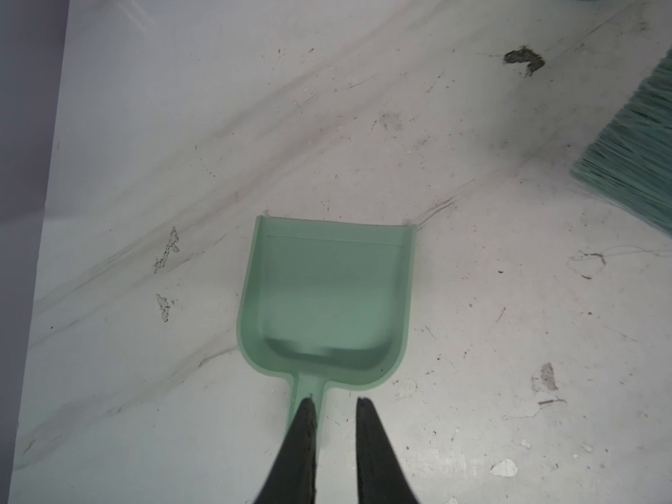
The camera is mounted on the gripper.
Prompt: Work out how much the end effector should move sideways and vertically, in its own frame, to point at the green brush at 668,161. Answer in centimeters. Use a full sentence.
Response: In the gripper frame, pointing the fingers straight at the green brush at 668,161 calls for a shift of 15 centimeters to the right and 6 centimeters up.

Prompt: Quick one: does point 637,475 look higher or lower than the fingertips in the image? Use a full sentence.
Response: In the image, point 637,475 appears lower than the fingertips.

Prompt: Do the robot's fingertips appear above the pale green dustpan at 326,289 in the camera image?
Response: Nope.

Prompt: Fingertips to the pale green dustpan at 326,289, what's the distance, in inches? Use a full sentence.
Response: From the fingertips, the distance to the pale green dustpan at 326,289 comes to 6 inches.

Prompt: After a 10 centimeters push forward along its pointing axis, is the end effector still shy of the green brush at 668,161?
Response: Nope.

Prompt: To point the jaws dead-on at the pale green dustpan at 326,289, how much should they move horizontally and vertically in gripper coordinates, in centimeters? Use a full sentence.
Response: Aligning the claw with the pale green dustpan at 326,289 in the gripper frame takes 1 centimeter to the left and 5 centimeters down.

